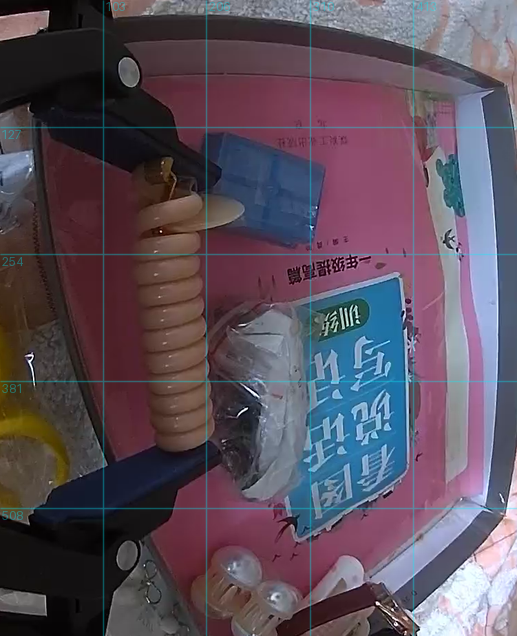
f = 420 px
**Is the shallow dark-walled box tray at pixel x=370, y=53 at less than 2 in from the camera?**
nope

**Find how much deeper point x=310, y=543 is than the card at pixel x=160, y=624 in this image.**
2.1 in

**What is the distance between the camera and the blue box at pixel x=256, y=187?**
5.1 in

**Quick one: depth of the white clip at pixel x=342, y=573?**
7.9 in

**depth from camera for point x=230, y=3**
5.5 in

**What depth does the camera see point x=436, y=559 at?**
9.5 in

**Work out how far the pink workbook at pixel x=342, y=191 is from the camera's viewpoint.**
6.9 in

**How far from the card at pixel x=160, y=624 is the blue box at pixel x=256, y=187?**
7.1 in

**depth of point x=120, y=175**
5.1 in

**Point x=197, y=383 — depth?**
4.4 in

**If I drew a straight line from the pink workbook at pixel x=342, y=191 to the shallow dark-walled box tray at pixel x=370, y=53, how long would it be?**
2.4 in

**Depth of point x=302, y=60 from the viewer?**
5.5 in

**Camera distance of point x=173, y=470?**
3.8 in

